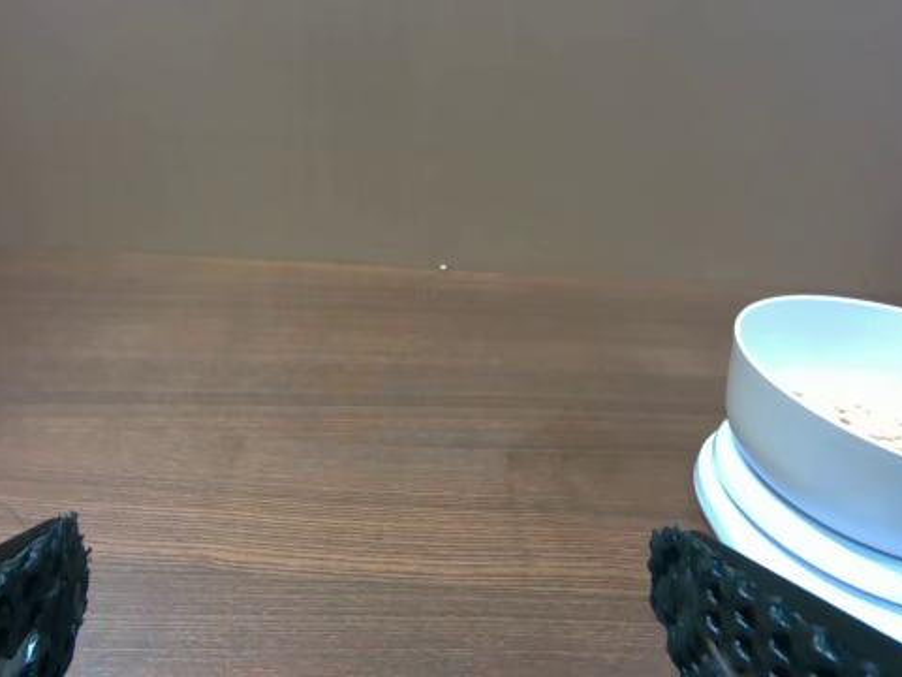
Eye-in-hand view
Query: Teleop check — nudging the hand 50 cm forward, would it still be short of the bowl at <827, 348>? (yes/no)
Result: no
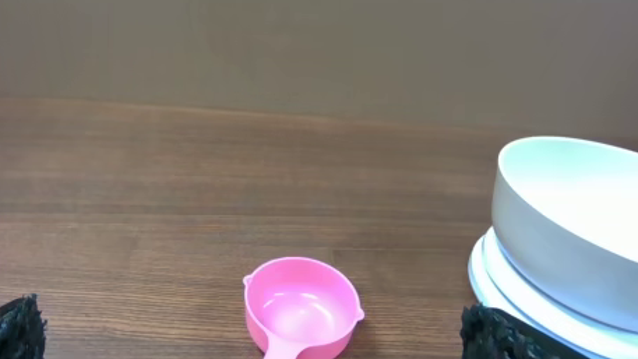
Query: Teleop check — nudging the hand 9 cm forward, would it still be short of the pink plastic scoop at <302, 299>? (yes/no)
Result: yes
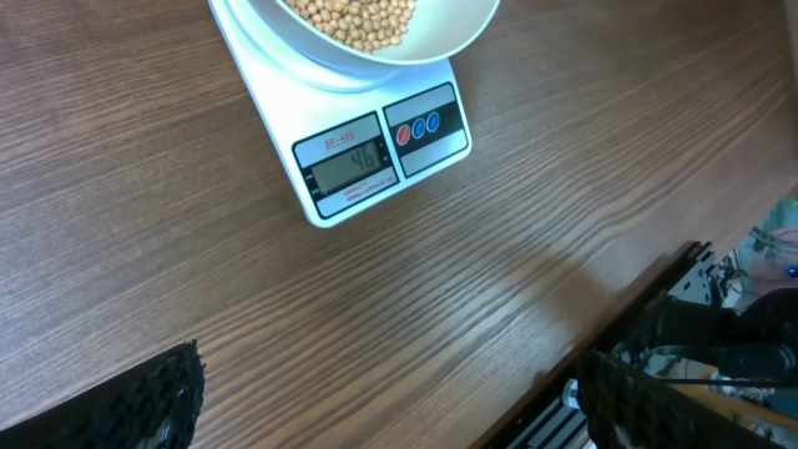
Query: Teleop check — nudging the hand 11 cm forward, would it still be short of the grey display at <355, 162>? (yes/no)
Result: yes
